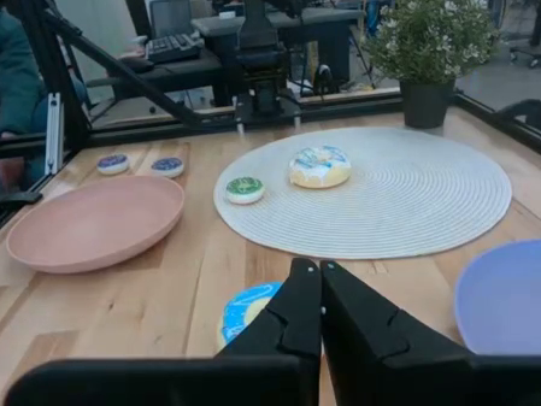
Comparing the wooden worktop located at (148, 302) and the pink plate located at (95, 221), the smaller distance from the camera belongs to the wooden worktop.
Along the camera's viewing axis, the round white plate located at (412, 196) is 46 cm out.
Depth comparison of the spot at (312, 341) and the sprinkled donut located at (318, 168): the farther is the sprinkled donut located at (318, 168).
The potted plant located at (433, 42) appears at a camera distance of 56 cm.
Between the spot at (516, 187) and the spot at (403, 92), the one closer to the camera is the spot at (516, 187).
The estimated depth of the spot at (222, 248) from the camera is 41 cm.
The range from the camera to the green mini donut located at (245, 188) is 50 cm.
